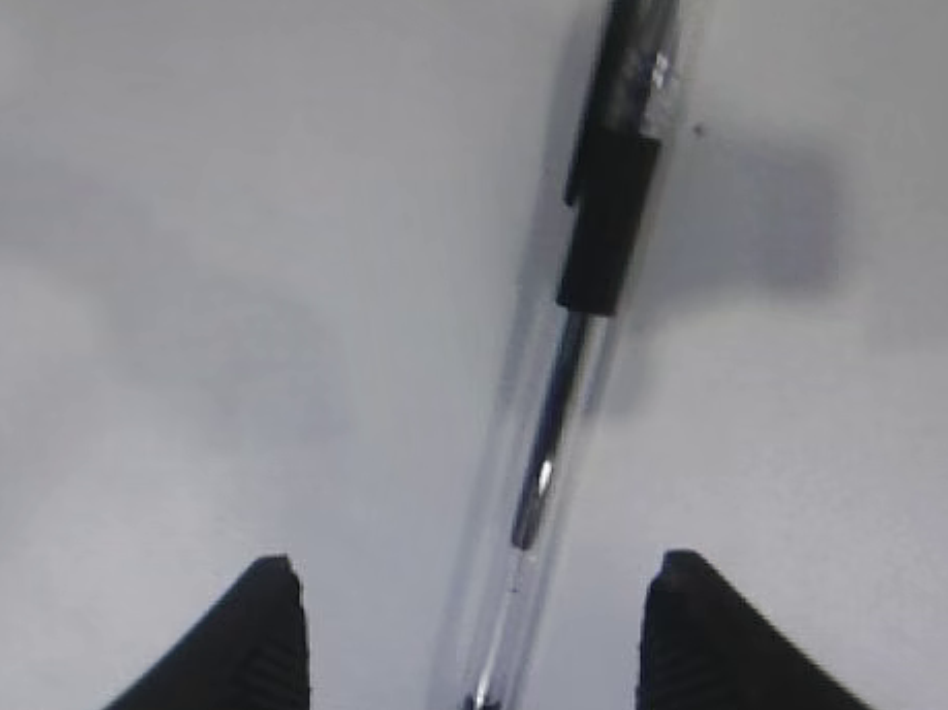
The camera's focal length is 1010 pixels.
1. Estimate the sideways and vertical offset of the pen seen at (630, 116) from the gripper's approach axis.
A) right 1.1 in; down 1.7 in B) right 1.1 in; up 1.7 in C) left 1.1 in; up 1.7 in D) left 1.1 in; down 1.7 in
B) right 1.1 in; up 1.7 in
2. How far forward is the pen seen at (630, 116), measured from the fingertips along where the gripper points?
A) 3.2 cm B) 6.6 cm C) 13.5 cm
B) 6.6 cm
